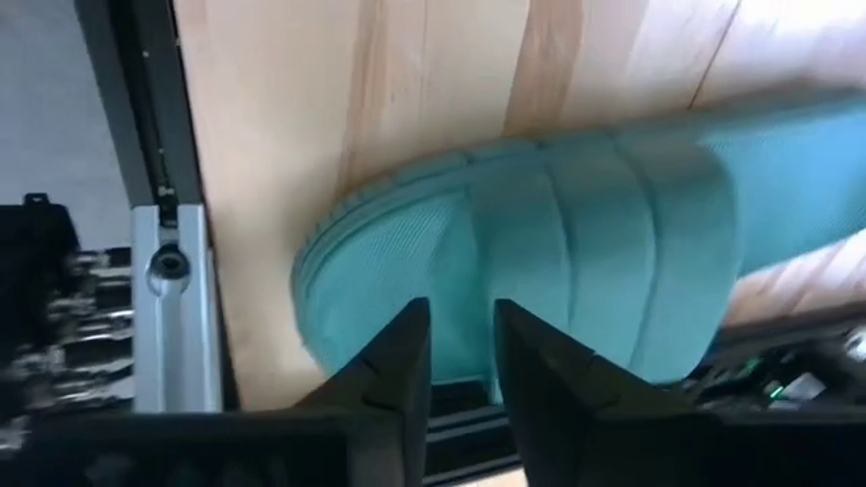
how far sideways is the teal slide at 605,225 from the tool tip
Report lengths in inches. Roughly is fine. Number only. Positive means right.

+2

